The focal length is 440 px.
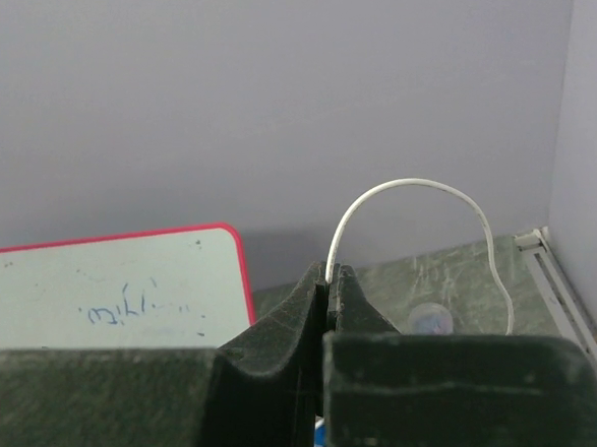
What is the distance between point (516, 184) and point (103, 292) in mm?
584

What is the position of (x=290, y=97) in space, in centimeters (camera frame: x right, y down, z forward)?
(-0.9, -15.3, 53.6)

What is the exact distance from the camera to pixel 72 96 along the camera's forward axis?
0.54 m

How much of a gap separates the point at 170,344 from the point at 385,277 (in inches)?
13.41

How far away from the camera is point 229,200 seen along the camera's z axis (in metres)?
0.65

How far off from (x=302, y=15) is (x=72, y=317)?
0.47 m

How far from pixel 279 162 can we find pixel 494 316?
37.5 centimetres

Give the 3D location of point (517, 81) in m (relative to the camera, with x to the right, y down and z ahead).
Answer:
(0.268, -0.174, 0.510)

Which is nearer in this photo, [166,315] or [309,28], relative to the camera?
[309,28]

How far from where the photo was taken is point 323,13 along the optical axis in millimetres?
470

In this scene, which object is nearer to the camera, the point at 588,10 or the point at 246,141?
the point at 588,10

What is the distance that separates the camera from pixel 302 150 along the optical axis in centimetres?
58.8

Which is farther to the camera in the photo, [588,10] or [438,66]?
[438,66]

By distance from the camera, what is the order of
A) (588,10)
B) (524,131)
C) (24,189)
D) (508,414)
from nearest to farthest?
(508,414), (588,10), (524,131), (24,189)

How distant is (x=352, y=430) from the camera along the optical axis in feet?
0.10

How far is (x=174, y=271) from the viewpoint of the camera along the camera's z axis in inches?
21.28

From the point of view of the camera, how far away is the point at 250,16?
0.47 metres

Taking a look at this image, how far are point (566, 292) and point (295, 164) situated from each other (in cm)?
43.9

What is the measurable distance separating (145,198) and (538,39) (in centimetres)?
54.5

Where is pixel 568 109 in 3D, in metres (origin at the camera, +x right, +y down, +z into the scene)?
(0.334, -0.142, 0.508)

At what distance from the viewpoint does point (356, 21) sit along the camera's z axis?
1.552ft

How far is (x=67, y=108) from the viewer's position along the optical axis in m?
0.55

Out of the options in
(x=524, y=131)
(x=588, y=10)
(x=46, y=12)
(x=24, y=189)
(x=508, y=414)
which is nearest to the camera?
(x=508, y=414)
